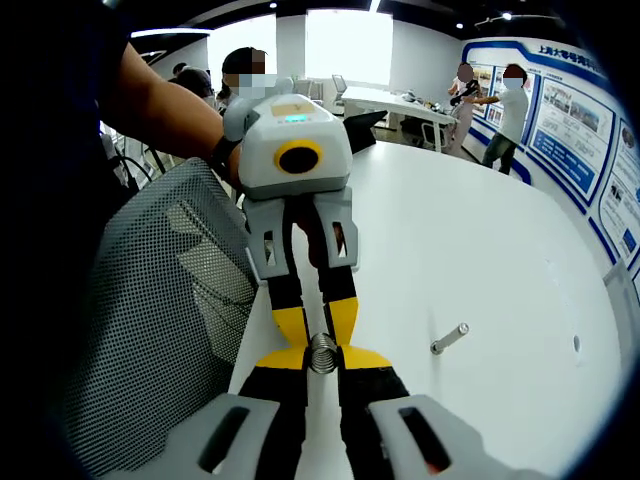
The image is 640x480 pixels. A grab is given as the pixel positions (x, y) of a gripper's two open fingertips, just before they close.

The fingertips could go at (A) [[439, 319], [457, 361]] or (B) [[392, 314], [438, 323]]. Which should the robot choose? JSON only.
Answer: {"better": "A", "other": "misses"}

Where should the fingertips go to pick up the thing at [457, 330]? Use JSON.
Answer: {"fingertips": [[441, 319], [455, 361]]}

